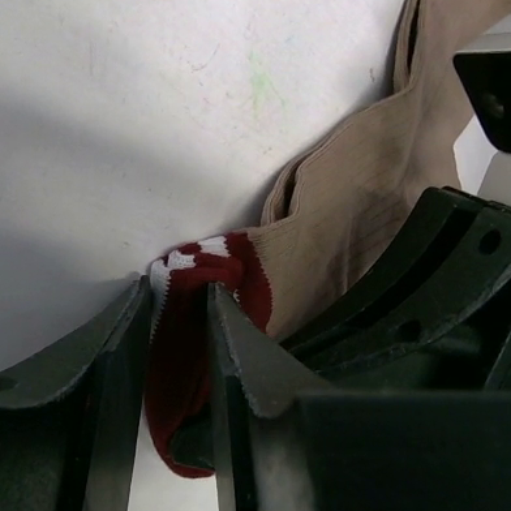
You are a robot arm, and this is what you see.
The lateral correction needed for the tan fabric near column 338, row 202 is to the right.
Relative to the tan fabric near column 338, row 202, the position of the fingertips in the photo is lower.
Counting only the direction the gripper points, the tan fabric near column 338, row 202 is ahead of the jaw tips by 5.5 cm.
